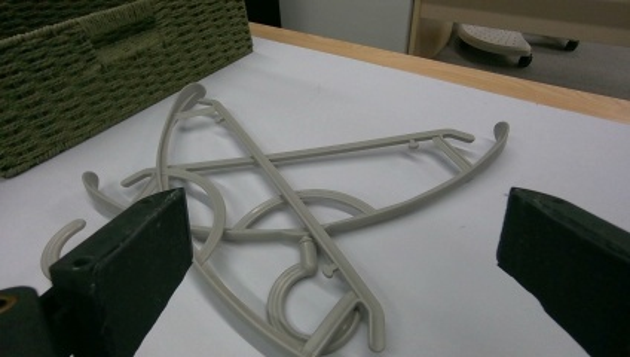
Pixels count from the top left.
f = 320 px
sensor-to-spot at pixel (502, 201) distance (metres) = 0.275
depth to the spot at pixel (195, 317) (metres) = 0.223
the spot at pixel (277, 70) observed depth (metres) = 0.483
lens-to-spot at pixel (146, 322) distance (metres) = 0.071
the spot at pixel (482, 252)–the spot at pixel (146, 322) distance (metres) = 0.238
